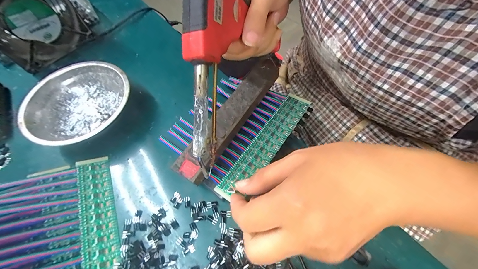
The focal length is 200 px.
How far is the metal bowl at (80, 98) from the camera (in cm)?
26.7
